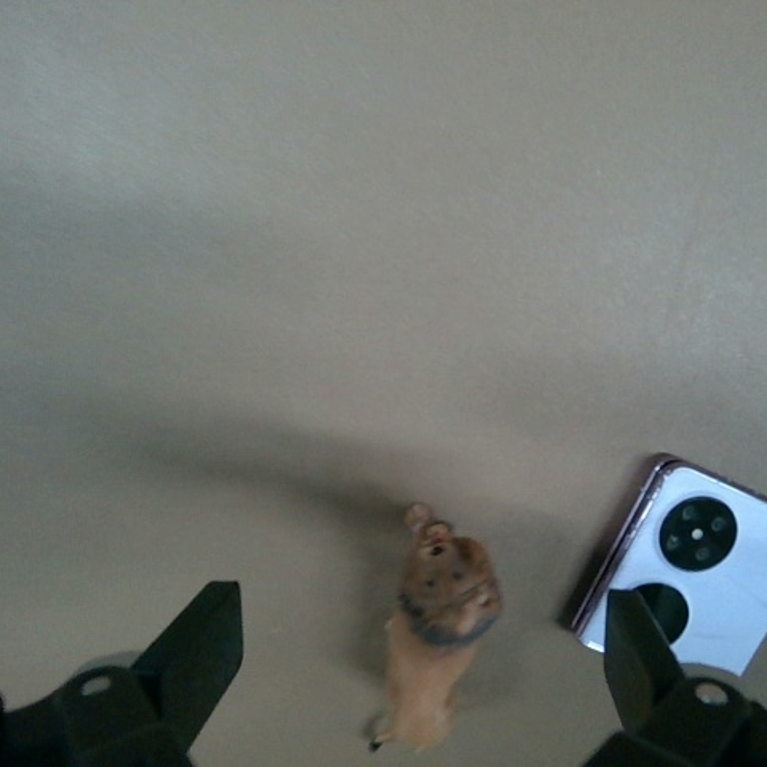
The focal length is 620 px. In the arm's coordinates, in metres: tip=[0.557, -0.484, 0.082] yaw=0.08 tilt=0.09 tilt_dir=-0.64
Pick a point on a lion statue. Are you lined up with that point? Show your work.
Lion statue: at (445, 595)
Spot straight below the gripper: (423, 565)
Offset right in the image ≈ 0.006 m
Offset up in the image ≈ -0.007 m
Image right, in the arm's axes = (cos(yaw), sin(yaw)) = (cos(0.08), sin(0.08)) = (0.997, 0.080)
Image up, in the arm's axes = (-sin(yaw), cos(yaw)) = (-0.080, 0.997)
Move = offset right × image right + offset up × image up = 0.006 × (0.997, 0.080) + (-0.007) × (-0.080, 0.997) = (0.007, -0.006) m
Goal = tip + move = (0.557, -0.484) + (0.007, -0.006) = (0.564, -0.490) m
Length of the move = √(0.007² + (-0.006)²) = 0.009 m
Lined up (within 0.02 m)? 0.009 < 0.02, so yes
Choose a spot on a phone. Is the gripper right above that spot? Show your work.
Phone: at (713, 561)
Spot straight below the gripper: (423, 565)
Offset right in the image ≈ 0.116 m
Offset up in the image ≈ -0.020 m
Image right, in the arm's axes = (cos(yaw), sin(yaw)) = (cos(0.08), sin(0.08)) = (0.997, 0.080)
Image up, in the arm's axes = (-sin(yaw), cos(yaw)) = (-0.080, 0.997)
Move = offset right × image right + offset up × image up = 0.116 × (0.997, 0.080) + (-0.020) × (-0.080, 0.997) = (0.117, -0.011) m
Goal = tip + move = (0.557, -0.484) + (0.117, -0.011) = (0.674, -0.495) m
Length of the move = √(0.117² + (-0.011)²) = 0.118 m
Lined up (within 0.02 m)? 0.118 ≥ 0.02, so no
